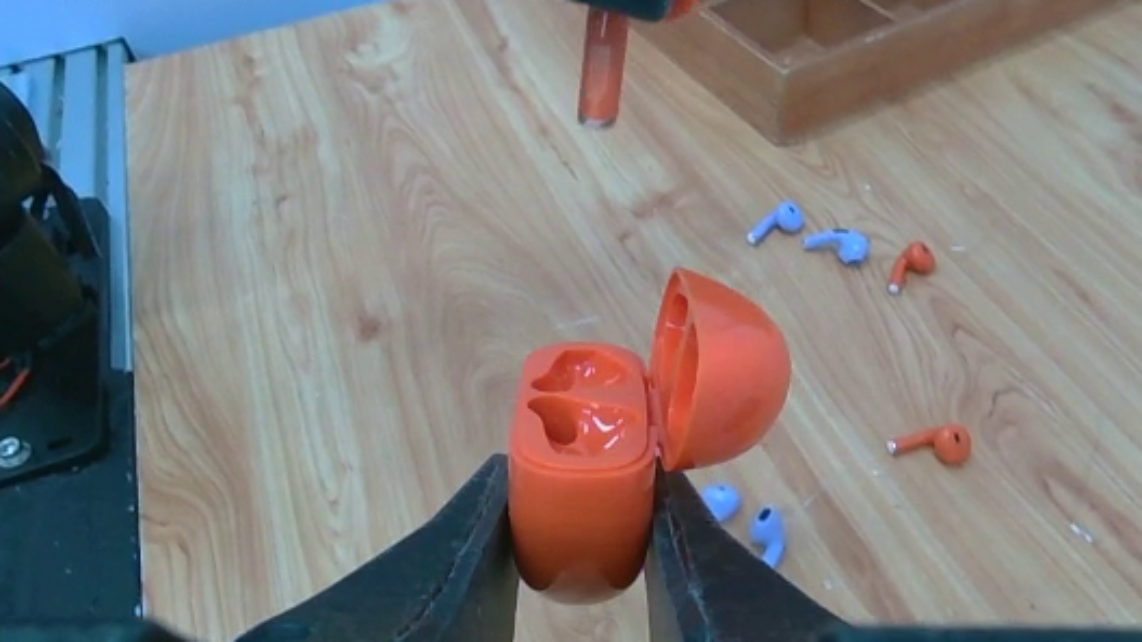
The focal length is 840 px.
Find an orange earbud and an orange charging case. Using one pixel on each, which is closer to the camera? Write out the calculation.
Orange earbud: at (952, 439), depth: about 34.7 cm
Orange charging case: at (600, 416), depth: about 12.2 cm
Compare the depths: 12.2 < 34.7
Closer to the camera: orange charging case
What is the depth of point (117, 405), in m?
0.40
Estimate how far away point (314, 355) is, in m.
0.41
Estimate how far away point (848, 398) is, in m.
0.38
